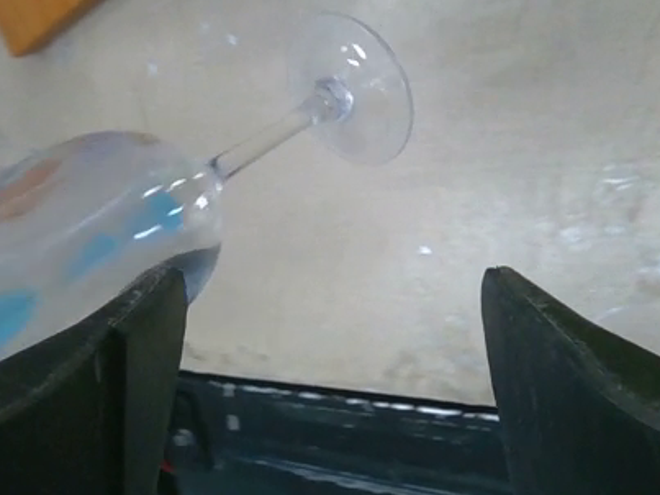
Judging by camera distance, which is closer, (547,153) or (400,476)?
(547,153)

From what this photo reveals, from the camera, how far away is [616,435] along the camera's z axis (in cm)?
7.9

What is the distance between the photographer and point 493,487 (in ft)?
1.407

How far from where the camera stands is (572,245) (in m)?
0.350

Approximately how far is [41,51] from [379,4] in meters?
0.278

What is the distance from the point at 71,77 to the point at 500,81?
31.4cm

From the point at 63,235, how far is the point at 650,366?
0.165 m

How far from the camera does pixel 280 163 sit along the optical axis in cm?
42.9

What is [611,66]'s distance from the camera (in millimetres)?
307

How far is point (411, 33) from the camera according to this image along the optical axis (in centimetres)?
35.2

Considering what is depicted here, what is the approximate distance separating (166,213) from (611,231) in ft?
0.714

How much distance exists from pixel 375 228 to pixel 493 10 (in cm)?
13.9

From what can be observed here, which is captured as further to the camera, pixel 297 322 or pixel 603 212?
pixel 297 322

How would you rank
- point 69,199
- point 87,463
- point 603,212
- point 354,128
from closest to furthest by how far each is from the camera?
point 87,463 → point 69,199 → point 603,212 → point 354,128

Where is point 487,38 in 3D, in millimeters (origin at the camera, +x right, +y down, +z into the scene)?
(75, -99, 332)

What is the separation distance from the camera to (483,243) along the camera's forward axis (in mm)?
376

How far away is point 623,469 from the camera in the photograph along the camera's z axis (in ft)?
0.252

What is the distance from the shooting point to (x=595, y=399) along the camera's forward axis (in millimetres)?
85

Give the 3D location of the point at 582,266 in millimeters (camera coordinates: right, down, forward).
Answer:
(125, 9, 351)

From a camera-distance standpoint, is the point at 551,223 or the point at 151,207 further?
the point at 551,223

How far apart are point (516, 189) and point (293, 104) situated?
137 millimetres

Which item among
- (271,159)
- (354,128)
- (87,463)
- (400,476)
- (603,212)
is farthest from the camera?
(400,476)

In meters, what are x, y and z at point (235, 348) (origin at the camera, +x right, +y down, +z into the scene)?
(-0.068, 0.071, 0.516)
